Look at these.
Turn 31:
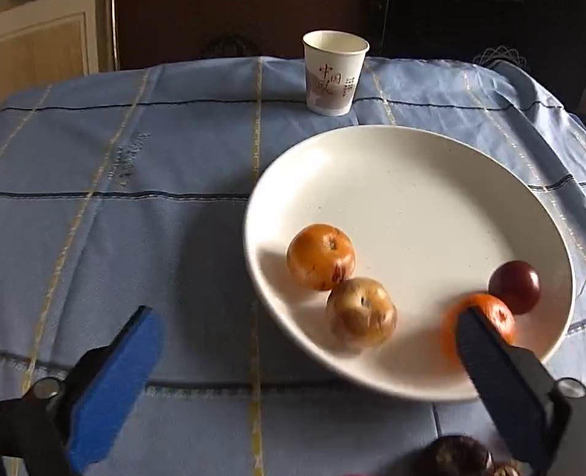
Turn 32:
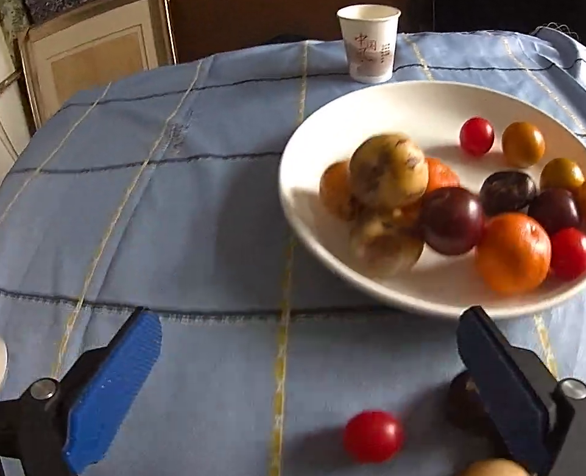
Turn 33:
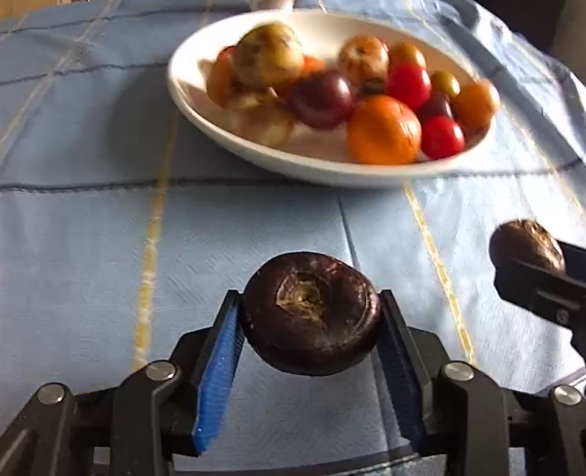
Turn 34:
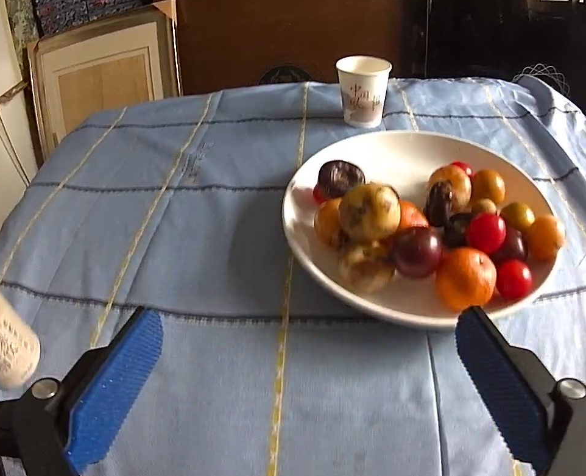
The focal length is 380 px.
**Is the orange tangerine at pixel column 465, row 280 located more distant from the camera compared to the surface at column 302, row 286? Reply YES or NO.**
NO

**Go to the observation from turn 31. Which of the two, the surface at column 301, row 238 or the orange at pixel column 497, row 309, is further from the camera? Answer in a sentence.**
Of the two, the surface at column 301, row 238 and the orange at pixel column 497, row 309, the farther is the surface at column 301, row 238.

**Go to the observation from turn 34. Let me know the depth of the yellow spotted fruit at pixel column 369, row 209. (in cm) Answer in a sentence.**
The depth of the yellow spotted fruit at pixel column 369, row 209 is 26.1cm.

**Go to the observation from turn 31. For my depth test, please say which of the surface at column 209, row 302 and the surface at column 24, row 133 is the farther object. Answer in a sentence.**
Given the surface at column 209, row 302 and the surface at column 24, row 133, the farther one from the lens is the surface at column 24, row 133.

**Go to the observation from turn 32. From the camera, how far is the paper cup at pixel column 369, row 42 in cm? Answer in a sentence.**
In camera coordinates, the paper cup at pixel column 369, row 42 has a depth of 36.8cm.

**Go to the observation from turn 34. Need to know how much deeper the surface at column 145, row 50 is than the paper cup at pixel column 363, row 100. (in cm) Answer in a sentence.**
How much farther the surface at column 145, row 50 is than the paper cup at pixel column 363, row 100 from the camera: 65.5cm.

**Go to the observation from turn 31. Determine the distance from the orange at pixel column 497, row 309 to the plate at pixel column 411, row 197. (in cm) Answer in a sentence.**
distance from the orange at pixel column 497, row 309 to the plate at pixel column 411, row 197 is roughly 14.9cm

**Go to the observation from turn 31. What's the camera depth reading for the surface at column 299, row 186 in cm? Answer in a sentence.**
The distance from the camera to the surface at column 299, row 186 comes out to 30.0cm.

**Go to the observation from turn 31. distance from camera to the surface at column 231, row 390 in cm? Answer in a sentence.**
The surface at column 231, row 390 sits 21.1cm from the camera.

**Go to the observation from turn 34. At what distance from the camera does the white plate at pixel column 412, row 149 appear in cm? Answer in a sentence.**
The camera sees the white plate at pixel column 412, row 149 at a depth of 40.3cm.

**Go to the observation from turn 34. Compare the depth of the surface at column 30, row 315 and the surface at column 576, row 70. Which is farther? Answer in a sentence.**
Of the surface at column 30, row 315 and the surface at column 576, row 70, the camera is farther from the surface at column 576, row 70.

